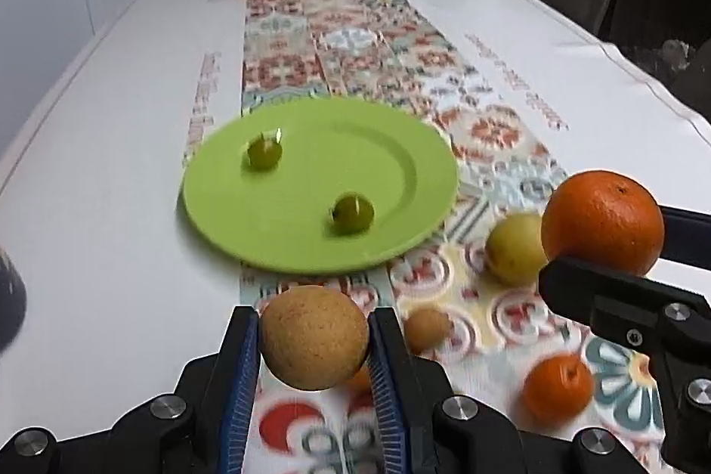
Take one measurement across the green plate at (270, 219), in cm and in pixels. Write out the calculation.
Actual size ≈ 21.3 cm
Opposite edges: (183, 185), (457, 185)
Size in the image = 457 − 183 = 274 px
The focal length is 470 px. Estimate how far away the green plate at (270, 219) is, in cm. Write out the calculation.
Depth = focal length × actual size ÷ size in the image = 470 × 21.3 ÷ 274 = 36.5 cm
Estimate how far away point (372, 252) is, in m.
0.297
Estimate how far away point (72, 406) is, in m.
0.236
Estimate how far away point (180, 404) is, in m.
0.078
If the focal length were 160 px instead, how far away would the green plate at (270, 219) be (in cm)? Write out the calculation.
Depth = focal length × actual size ÷ size in the image = 160 × 21.3 ÷ 274 = 12.4 cm
